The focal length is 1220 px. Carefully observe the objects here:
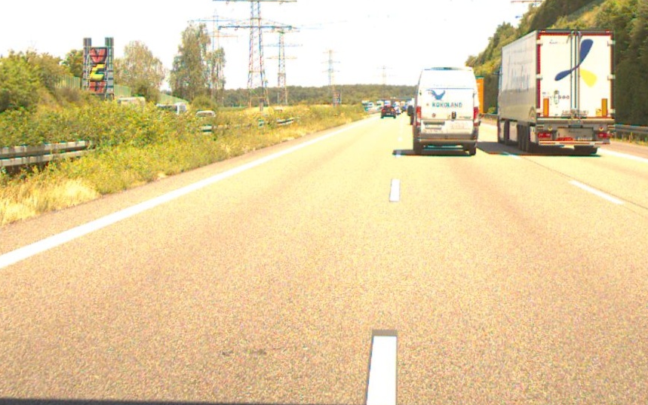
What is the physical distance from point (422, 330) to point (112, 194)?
13118 millimetres

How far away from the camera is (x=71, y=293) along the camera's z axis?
10120mm

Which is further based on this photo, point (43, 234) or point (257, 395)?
point (43, 234)

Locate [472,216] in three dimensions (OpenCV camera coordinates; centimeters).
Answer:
(208, 20, 1701)

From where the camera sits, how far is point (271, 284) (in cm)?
1049

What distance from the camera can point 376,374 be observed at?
22.9 feet

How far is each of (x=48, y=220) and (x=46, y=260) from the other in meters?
4.27

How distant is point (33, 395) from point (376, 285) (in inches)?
170

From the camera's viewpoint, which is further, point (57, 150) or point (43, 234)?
point (57, 150)

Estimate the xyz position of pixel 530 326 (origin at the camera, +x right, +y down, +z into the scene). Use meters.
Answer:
(1.46, 0.83, 8.58)

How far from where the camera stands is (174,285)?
1059 centimetres

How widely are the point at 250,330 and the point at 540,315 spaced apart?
2.17 m

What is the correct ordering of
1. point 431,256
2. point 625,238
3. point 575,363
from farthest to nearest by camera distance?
point 625,238
point 431,256
point 575,363

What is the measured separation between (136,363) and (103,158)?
59.4 ft

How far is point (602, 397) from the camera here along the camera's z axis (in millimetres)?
6461

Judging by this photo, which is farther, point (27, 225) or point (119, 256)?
point (27, 225)

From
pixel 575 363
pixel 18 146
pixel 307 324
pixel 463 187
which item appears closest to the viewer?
pixel 575 363

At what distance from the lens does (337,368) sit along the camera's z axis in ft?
23.4

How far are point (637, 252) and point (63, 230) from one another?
685 cm

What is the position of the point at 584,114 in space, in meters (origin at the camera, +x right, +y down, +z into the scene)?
(8.33, -2.68, 38.55)

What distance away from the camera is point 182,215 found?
17.1 metres

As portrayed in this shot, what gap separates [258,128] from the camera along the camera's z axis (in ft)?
176

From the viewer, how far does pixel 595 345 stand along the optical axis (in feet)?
25.6
